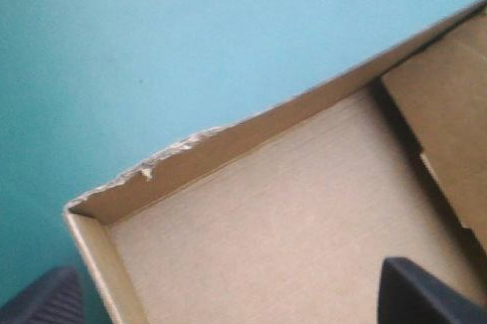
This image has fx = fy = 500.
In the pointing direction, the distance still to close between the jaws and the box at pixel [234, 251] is 16 cm.
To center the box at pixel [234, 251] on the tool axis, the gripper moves 1 cm right and 8 cm down.
